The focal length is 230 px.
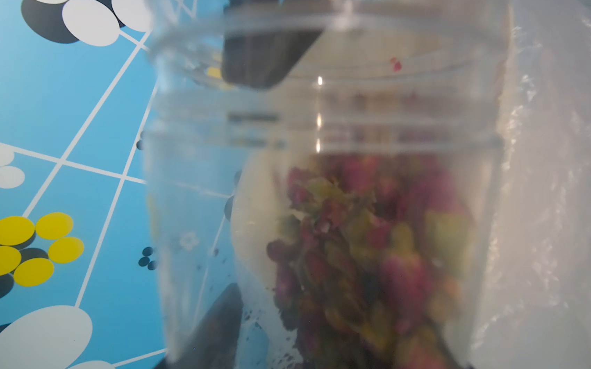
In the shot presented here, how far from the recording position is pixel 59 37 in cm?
30.0

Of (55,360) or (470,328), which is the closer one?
(470,328)

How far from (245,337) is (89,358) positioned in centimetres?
39.2

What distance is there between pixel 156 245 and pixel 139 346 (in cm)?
16.3

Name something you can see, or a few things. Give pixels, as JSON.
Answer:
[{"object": "tilted jar", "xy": [324, 187]}]

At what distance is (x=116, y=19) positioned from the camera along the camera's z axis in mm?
328

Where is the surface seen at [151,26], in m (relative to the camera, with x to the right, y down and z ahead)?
(-0.217, -0.226, 0.350)

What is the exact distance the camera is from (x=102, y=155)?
13.67 inches

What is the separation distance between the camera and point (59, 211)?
33.4 cm

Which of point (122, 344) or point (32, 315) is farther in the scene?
point (122, 344)

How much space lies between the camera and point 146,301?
418mm

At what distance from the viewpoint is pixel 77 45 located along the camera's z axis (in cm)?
31.1

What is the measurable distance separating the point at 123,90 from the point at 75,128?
0.08 meters

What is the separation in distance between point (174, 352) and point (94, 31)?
45.0cm

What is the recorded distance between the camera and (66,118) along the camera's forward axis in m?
0.32

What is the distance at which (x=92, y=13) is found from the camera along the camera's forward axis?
1.028ft

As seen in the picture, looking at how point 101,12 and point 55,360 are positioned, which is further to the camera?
point 55,360

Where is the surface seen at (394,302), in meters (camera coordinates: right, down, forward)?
(0.094, 0.103, 0.222)
